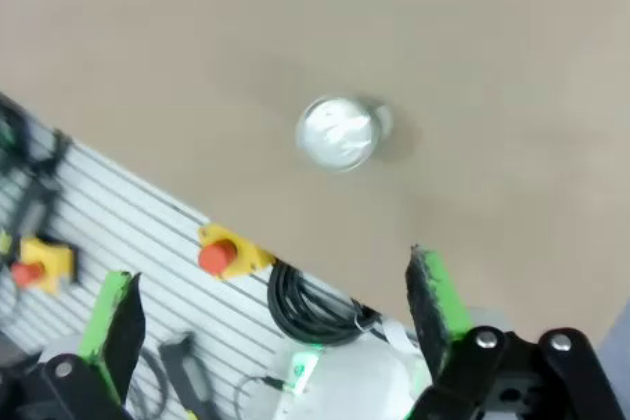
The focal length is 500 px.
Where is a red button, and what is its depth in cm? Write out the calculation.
Position in the image: (216, 255)
Edges: (203, 269), (231, 241)
Size in the image = √((231 − 203)² + (269 − 241)²) = 40 px
Real size ≈ 4.7 cm
Depth = focal length × real size / size in the image = 500 × 4.7 / 40 = 58.8 cm
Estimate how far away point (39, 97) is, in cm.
57.5
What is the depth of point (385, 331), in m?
0.568
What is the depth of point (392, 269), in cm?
46.6
